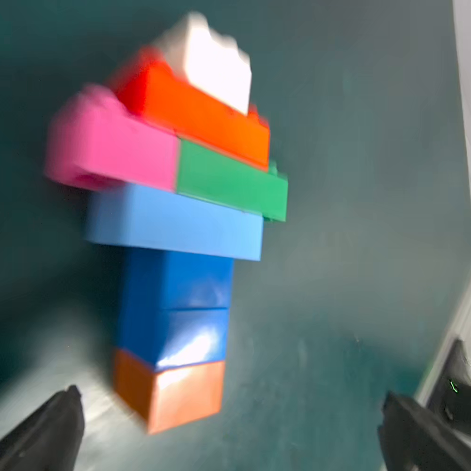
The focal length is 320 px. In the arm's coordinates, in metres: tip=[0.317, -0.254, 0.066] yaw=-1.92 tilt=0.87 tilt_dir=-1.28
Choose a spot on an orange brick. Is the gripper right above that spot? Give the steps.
Orange brick: at (176, 396)
Spot straight below the gripper: (189, 388)
Gap right in the picture ≈ -0.005 m
Gap up in the picture ≈ -0.002 m
Picture right, in the arm's axes = (cos(yaw), sin(yaw)) = (cos(-1.92), sin(-1.92)) = (-0.342, -0.940)
Picture up, in the arm's axes = (-sin(yaw), cos(yaw)) = (0.940, -0.342)
Move = gap right × picture right + gap up × picture up = -0.005 × (-0.342, -0.940) + (-0.002) × (0.940, -0.342) = (0.000, 0.005) m
Target = tip + move = (0.317, -0.254) + (0.000, 0.005) = (0.317, -0.249) m
Length of the move = √(0.000² + 0.005²) = 0.005 m
Lined up (within 0.02 m)? 0.005 < 0.02, so yes
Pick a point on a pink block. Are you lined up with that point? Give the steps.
Pink block: at (107, 150)
Spot straight below the gripper: (189, 388)
Gap right in the picture ≈ -0.031 m
Gap up in the picture ≈ 0.073 m
Picture right, in the arm's axes = (cos(yaw), sin(yaw)) = (cos(-1.92), sin(-1.92)) = (-0.342, -0.940)
Picture up, in the arm's axes = (-sin(yaw), cos(yaw)) = (0.940, -0.342)
Move = gap right × picture right + gap up × picture up = -0.031 × (-0.342, -0.940) + 0.073 × (0.940, -0.342) = (0.079, 0.004) m
Target = tip + move = (0.317, -0.254) + (0.079, 0.004) = (0.396, -0.250) m
Length of the move = √(0.079² + 0.004²) = 0.079 m
Lined up (within 0.02 m)? 0.079 ≥ 0.02, so no
